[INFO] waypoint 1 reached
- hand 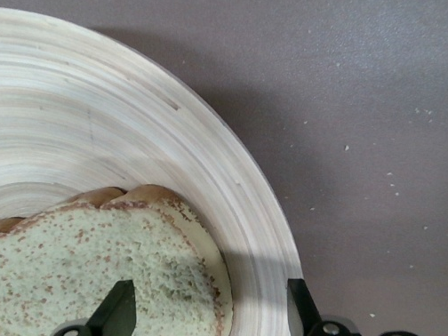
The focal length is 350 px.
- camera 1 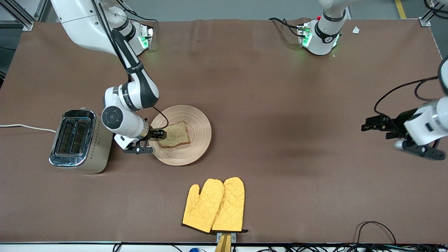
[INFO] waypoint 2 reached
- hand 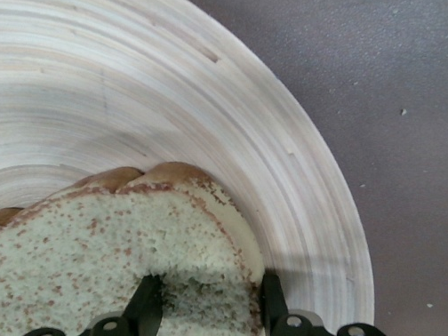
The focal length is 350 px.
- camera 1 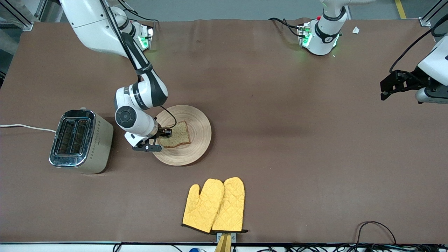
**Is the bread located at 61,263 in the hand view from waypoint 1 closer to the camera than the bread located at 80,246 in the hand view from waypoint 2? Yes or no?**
no

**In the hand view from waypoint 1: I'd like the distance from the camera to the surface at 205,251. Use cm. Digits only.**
17.3

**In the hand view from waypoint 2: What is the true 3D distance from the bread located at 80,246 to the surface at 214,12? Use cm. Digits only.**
11.7

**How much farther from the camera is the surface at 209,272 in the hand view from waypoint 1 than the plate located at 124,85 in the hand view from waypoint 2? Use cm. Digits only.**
3.9

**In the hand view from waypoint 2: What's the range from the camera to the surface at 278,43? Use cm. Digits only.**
15.3

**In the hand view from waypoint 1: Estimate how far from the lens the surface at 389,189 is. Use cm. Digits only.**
18.7

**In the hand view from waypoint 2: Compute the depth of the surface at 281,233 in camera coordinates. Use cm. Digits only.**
14.3

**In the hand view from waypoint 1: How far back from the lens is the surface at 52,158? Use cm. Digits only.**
18.5

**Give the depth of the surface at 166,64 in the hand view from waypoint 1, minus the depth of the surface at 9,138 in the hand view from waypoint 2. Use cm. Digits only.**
3.0

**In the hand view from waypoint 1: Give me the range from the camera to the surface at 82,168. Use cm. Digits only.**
18.4

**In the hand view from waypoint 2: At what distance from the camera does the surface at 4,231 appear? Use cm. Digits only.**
14.8

